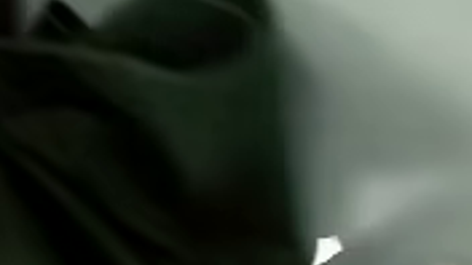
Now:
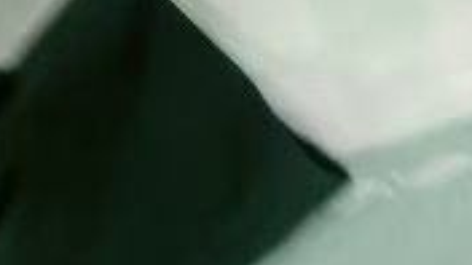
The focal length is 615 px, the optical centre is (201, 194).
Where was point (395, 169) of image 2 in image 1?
out of view
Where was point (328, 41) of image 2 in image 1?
out of view
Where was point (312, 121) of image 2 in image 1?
out of view
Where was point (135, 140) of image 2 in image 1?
out of view
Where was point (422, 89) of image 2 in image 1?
out of view
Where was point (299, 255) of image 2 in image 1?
out of view
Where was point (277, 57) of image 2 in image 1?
out of view
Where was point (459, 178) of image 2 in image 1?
out of view
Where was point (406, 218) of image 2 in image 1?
out of view
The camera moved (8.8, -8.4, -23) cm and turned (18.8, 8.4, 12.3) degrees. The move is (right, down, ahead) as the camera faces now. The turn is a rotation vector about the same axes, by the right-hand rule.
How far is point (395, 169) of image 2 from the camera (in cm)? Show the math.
In image 1: out of view, so can't triangulate
Depth by eye: about 25.8 cm
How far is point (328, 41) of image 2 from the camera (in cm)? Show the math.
In image 1: out of view, so can't triangulate
Depth by eye: about 25.5 cm
